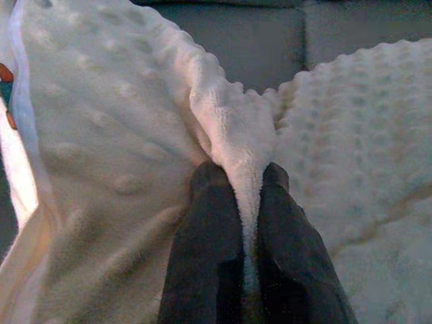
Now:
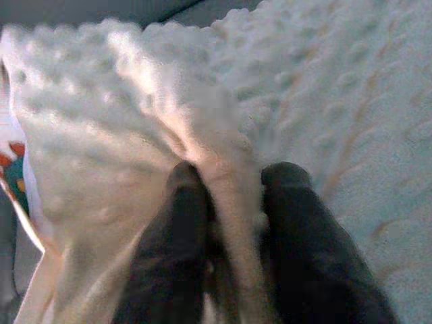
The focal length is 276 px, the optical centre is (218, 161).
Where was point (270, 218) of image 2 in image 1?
on the gripper
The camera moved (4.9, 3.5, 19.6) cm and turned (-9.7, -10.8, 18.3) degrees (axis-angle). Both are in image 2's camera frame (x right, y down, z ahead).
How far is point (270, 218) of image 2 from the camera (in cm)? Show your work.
Same point in image 1: it moves with the camera, so can't triangulate
Depth ≈ 6.7 cm
